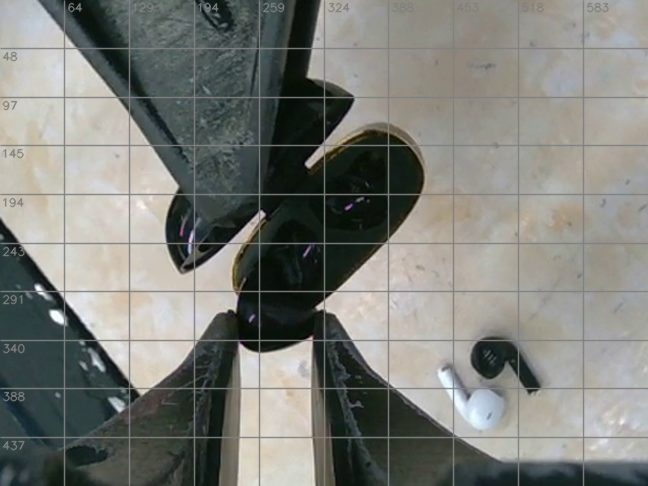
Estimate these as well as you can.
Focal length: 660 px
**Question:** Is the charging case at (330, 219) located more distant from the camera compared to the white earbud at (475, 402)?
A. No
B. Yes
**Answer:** A

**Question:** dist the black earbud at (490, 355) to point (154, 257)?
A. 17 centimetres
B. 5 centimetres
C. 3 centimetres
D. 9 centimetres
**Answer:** A

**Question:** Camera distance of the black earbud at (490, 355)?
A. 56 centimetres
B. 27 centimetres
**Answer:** B

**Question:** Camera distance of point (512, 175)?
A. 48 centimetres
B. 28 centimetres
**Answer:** B

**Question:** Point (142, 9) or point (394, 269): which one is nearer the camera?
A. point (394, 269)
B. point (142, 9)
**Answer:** B

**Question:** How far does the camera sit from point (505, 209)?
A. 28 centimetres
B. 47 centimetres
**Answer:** A

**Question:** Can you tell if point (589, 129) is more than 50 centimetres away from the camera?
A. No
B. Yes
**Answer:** A

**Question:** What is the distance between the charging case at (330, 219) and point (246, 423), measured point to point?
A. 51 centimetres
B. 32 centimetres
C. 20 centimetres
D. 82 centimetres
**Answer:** C

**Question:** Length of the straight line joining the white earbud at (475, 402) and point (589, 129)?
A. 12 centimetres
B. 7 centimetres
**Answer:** A

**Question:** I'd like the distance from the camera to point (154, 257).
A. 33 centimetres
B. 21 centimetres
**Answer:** A

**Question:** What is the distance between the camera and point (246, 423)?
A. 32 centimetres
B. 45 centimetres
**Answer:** A

